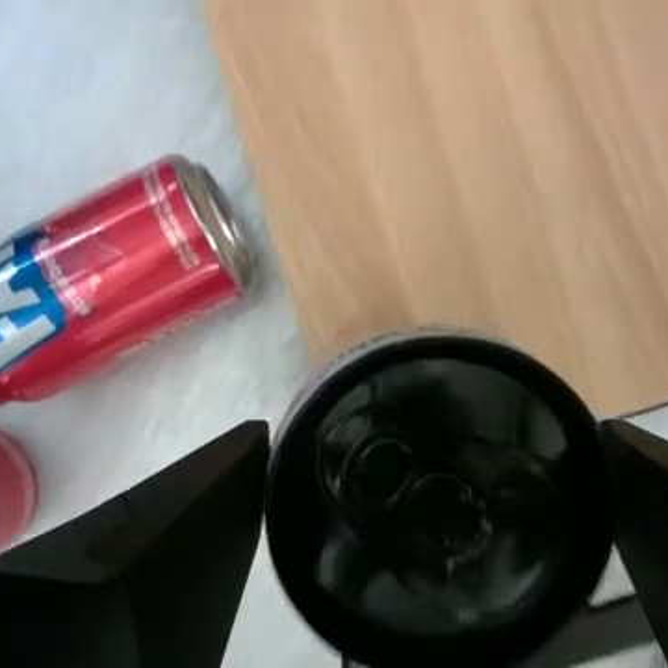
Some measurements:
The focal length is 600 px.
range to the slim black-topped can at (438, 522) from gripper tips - 18 millimetres
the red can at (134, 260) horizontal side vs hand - left
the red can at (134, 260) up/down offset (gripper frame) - up by 7 millimetres
